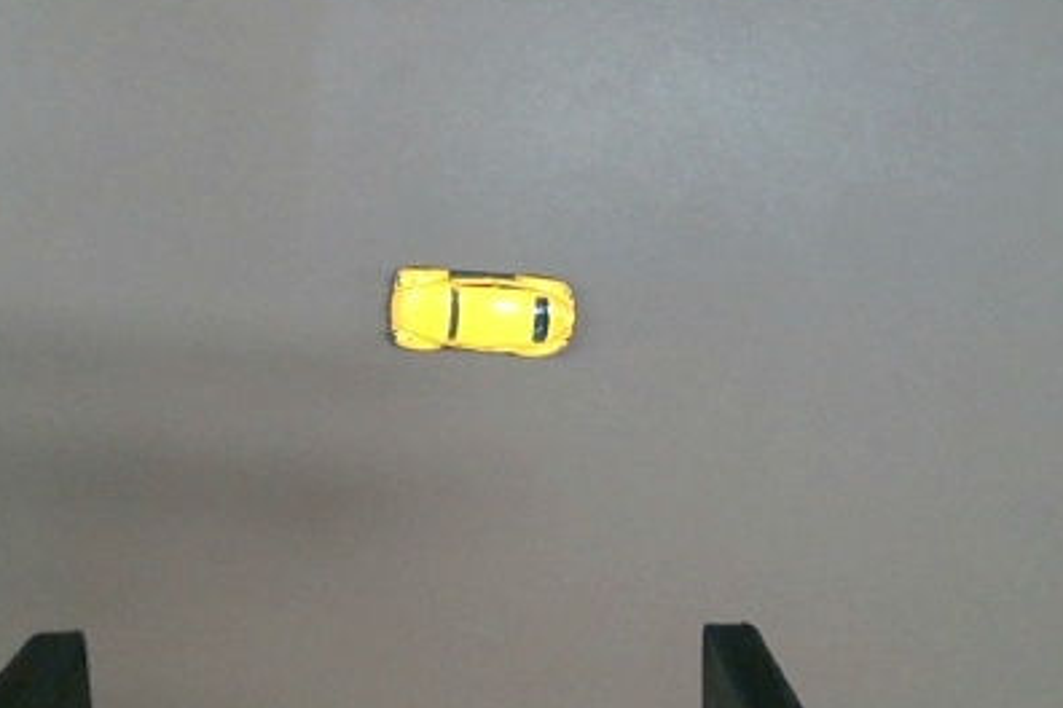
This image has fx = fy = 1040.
The distance from the camera to the yellow beetle car is 23 in.
Tip to tip, the yellow beetle car measures about 4 in.
